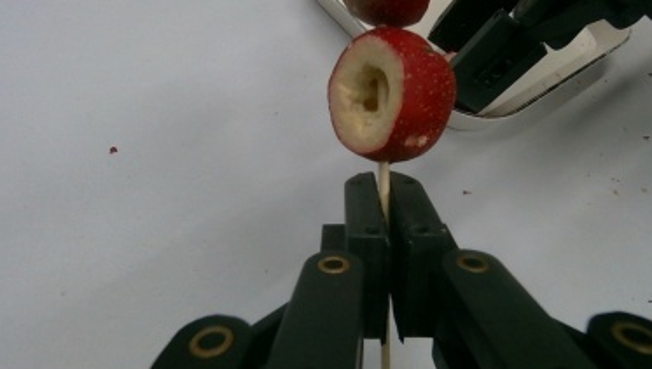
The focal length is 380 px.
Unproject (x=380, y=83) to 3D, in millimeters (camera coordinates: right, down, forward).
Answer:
(12, -22, 81)

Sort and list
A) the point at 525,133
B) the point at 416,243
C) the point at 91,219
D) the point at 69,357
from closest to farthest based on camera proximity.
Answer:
the point at 416,243
the point at 69,357
the point at 91,219
the point at 525,133

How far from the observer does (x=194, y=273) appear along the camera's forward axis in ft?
0.450

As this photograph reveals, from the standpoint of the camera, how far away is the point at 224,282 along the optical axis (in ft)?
0.448

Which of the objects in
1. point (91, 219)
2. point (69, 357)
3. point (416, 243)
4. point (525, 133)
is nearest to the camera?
point (416, 243)

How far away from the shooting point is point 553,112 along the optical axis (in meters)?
0.191

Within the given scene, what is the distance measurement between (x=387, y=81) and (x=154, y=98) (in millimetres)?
130

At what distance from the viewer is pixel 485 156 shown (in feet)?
0.570

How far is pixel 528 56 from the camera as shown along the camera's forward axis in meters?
0.135

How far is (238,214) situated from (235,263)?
1.9 centimetres

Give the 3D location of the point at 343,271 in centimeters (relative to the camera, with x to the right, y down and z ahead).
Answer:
(0.3, 1.6, 6.9)

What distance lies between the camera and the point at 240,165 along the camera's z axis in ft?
0.524

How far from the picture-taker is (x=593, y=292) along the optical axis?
14.6 cm

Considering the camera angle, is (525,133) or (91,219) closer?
(91,219)

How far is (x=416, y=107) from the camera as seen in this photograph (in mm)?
74

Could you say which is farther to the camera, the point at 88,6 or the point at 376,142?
the point at 88,6

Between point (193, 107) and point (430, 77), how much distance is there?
0.128m

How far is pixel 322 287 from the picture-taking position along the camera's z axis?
6.5 cm

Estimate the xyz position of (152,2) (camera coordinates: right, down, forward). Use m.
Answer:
(-0.091, -0.096, 0.202)

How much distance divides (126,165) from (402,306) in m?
0.128

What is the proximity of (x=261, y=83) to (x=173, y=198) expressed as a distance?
69 mm

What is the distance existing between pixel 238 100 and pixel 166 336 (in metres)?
0.102

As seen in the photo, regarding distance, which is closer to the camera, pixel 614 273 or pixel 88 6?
pixel 614 273
